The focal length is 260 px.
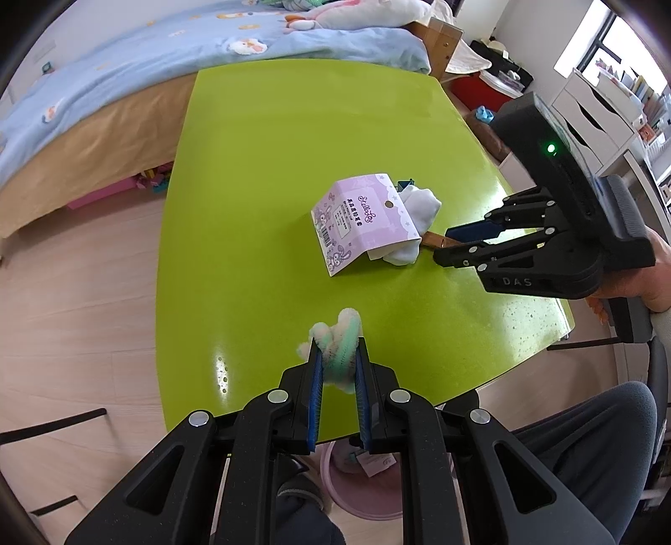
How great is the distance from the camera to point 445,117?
0.350m

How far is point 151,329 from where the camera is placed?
19.39 inches

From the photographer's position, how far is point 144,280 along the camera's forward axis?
0.530 m

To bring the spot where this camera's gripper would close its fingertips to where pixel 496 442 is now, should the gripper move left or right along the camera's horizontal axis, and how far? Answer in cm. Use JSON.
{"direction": "right", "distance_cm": 4.3}

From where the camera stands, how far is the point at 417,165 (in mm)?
271

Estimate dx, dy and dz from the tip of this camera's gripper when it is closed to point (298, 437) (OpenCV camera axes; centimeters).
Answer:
(-1.1, 0.7, -6.9)

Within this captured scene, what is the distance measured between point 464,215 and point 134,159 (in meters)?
0.716

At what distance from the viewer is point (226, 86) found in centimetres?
28.8

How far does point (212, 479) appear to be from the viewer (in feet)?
0.162

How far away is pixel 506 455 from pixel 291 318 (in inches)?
6.17

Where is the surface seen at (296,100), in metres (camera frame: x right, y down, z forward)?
(-0.058, -0.254, 0.288)

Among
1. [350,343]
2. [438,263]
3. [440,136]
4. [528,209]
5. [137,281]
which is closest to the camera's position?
[350,343]

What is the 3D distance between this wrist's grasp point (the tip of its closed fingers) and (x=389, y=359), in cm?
6.6

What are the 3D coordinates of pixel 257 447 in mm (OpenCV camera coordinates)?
(-20, 41, 53)

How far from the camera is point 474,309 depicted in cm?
21.1

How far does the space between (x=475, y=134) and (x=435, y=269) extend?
131.7cm

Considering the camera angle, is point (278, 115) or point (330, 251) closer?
point (330, 251)

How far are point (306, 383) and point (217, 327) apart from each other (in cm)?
11.4

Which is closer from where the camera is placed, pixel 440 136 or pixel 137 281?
pixel 440 136

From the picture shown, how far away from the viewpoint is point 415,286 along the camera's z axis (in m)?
0.208

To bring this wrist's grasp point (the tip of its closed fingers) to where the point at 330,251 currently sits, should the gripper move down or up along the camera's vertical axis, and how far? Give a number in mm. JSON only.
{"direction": "up", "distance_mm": 60}

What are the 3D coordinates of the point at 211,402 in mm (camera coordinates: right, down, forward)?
(-87, 81, 149)

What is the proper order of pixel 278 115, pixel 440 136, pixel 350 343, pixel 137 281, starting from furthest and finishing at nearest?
pixel 137 281, pixel 440 136, pixel 278 115, pixel 350 343

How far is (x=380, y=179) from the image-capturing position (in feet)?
0.625

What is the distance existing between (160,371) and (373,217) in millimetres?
205

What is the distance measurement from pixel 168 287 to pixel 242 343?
0.277 ft
